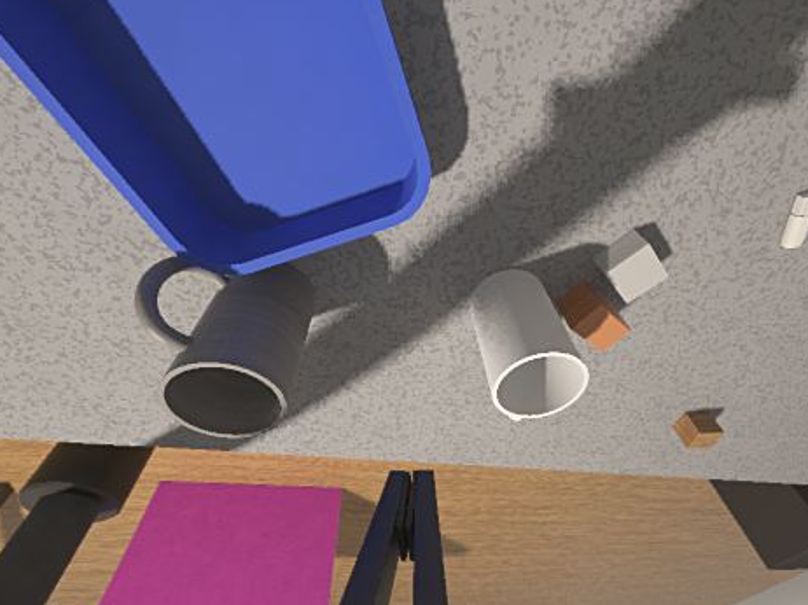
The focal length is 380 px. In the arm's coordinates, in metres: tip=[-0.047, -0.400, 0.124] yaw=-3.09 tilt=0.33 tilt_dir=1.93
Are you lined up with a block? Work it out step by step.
Block: pixel (592, 317)
Where the gripper would land: (404, 266)
Gap right in the picture ≈ 0.142 m
Gap up in the picture ≈ -0.039 m
Picture right, in the arm's axes = (cos(yaw), sin(yaw)) = (cos(-3.09), sin(-3.09)) = (-0.999, -0.052)
Picture up, in the arm's axes = (-sin(yaw), cos(yaw)) = (0.052, -0.999)
Move = gap right * picture right + gap up * picture up = 0.142 * (-0.999, -0.052) + (-0.039) * (0.052, -0.999) = (-0.144, 0.032) m
New position = tip + move = (-0.047, -0.400) + (-0.144, 0.032) = (-0.191, -0.368) m
Distance to move = sqrt((-0.144)^2 + 0.032^2) = 0.148 m
Lined up (within 0.02 m)? 0.148 >= 0.02, so no
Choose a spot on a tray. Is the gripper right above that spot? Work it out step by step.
Tray: pixel (200, 34)
Where the gripper would land: (404, 266)
Gap right in the picture ≈ -0.086 m
Gap up in the picture ≈ 0.146 m
Picture right, in the arm's axes = (cos(yaw), sin(yaw)) = (cos(-3.09), sin(-3.09)) = (-0.999, -0.052)
Picture up, in the arm's axes = (-sin(yaw), cos(yaw)) = (0.052, -0.999)
Move = gap right * picture right + gap up * picture up = -0.086 * (-0.999, -0.052) + 0.146 * (0.052, -0.999) = (0.094, -0.141) m
New position = tip + move = (-0.047, -0.400) + (0.094, -0.141) = (0.047, -0.541) m
Distance to move = sqrt(0.094^2 + (-0.141)^2) = 0.169 m
Lined up (within 0.02 m)? 0.169 >= 0.02, so no
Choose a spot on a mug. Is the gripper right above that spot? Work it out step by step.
Mug: pixel (522, 336)
Where the gripper would land: (404, 266)
Gap right in the picture ≈ 0.073 m
Gap up in the picture ≈ -0.014 m
Picture right, in the arm's axes = (cos(yaw), sin(yaw)) = (cos(-3.09), sin(-3.09)) = (-0.999, -0.052)
Picture up, in the arm's axes = (-sin(yaw), cos(yaw)) = (0.052, -0.999)
Move = gap right * picture right + gap up * picture up = 0.073 * (-0.999, -0.052) + (-0.014) * (0.052, -0.999) = (-0.074, 0.010) m
New position = tip + move = (-0.047, -0.400) + (-0.074, 0.010) = (-0.121, -0.390) m
Distance to move = sqrt((-0.074)^2 + 0.010^2) = 0.075 m
Lined up (within 0.02 m)? 0.075 >= 0.02, so no
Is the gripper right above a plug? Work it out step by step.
Plug: pixel (800, 219)
Where the gripper would land: (404, 266)
Gap right in the picture ≈ 0.309 m
Gap up in the picture ≈ 0.015 m
Picture right, in the arm's axes = (cos(yaw), sin(yaw)) = (cos(-3.09), sin(-3.09)) = (-0.999, -0.052)
Picture up, in the arm's axes = (-sin(yaw), cos(yaw)) = (0.052, -0.999)
Move = gap right * picture right + gap up * picture up = 0.309 * (-0.999, -0.052) + 0.015 * (0.052, -0.999) = (-0.308, -0.031) m
New position = tip + move = (-0.047, -0.400) + (-0.308, -0.031) = (-0.355, -0.431) m
Distance to move = sqrt((-0.308)^2 + (-0.031)^2) = 0.310 m
Lined up (within 0.02 m)? 0.310 >= 0.02, so no
